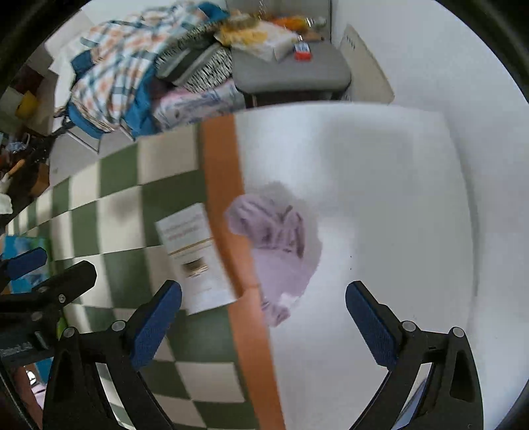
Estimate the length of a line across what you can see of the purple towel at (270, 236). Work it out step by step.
Real size ≈ 9.8 cm
Edge pixels: (254, 194), (296, 300)
Size in pixels = √((296 − 254)² + (300 − 194)²) = 114 px
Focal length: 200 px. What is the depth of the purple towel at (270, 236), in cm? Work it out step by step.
Depth = focal length × real size / size in pixels = 200 × 9.8 / 114 = 17.2 cm
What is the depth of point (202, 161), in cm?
20.6
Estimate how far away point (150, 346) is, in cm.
6.5
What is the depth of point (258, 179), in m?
0.204
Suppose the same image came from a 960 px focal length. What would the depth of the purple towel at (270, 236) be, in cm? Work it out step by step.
Depth = focal length × real size / size in pixels = 960 × 9.8 / 114 = 82.5 cm
